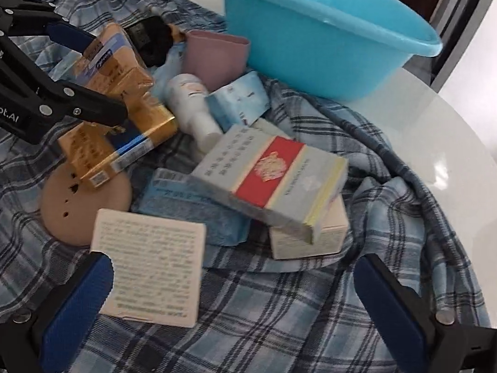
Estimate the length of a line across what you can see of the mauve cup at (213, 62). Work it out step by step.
Physical size ≈ 6.4 cm
Edges: (183, 58), (245, 67)
Size in the image = √((245 − 183)² + (67 − 58)²) = 63 px
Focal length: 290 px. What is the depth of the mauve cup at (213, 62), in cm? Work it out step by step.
Distance = focal length × physical size / size in the image = 290 × 6.4 / 63 = 29.5 cm
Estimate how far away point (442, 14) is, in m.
2.080
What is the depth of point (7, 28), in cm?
12.8
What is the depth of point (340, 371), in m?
0.158
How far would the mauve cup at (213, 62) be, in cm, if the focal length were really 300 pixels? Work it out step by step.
Distance = focal length × physical size / size in the image = 300 × 6.4 / 63 = 30.5 cm
